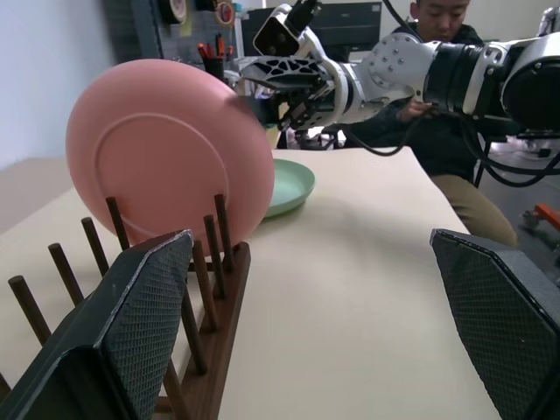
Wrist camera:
estimated depth of the spot at pixel (327, 290) (centimeters): 32.2
estimated depth of the spot at pixel (135, 228) (centimeters): 32.4
estimated depth of the spot at pixel (30, 304) (centimeters): 21.6
